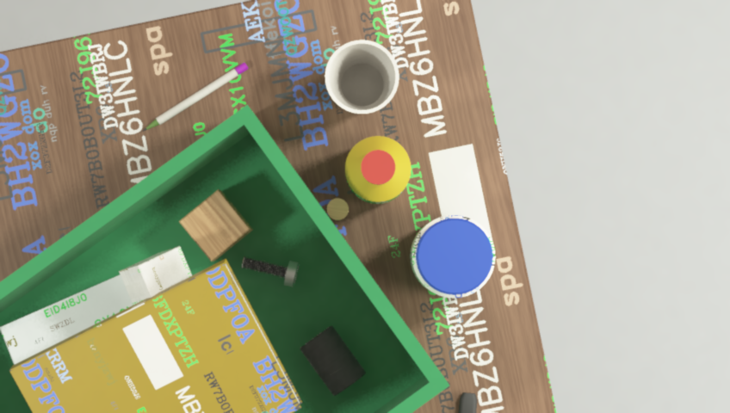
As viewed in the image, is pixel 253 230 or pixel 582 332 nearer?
pixel 253 230

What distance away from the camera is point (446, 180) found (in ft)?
6.525

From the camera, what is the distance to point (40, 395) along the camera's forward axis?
1875 mm

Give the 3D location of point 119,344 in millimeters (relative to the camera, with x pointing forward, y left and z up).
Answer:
(1866, 213, -120)

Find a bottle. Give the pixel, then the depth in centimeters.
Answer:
(377, 169), 186.8 centimeters

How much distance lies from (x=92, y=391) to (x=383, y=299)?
0.870ft

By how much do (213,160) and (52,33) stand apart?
918 millimetres

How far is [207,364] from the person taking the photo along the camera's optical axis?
1.868 m

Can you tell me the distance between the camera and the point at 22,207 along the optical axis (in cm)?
198.8

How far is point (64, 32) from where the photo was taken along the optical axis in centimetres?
284.3

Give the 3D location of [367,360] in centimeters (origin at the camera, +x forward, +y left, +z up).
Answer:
(198.2, -0.2, -14.1)

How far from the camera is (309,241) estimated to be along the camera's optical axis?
78.13 inches

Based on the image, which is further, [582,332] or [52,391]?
[582,332]

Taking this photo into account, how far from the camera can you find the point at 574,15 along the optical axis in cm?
284.3

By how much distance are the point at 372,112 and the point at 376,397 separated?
27.1cm

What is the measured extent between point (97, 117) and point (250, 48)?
6.10 inches

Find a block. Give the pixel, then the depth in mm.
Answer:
[215,225], 1939 mm

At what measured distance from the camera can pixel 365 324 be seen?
1983 mm

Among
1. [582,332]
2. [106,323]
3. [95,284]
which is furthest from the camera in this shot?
[582,332]
